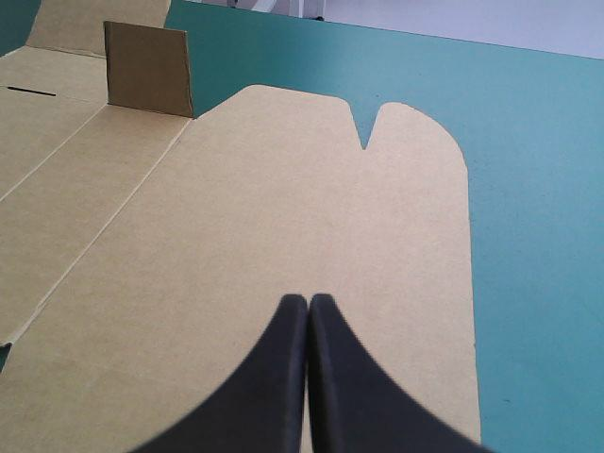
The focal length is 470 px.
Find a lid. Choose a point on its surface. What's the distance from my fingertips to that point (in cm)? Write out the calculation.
Where the fingertips would meet: at (306, 327), depth ≈ 12.2 cm
Lid: at (283, 209), depth ≈ 39.5 cm
Forward = object depth − fingertip depth = 39.5 − 12.2 = 27.3 cm
Right of the fingertips ≈ -1.6 cm
Down from the fingertips ≈ -2.8 cm
Total distance = √(forward² + right² + down²) = √(27.3² + (-1.6)² + (-2.8)²) = 27.5 cm
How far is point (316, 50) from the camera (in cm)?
64.3
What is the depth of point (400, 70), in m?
0.61
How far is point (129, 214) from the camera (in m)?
0.38
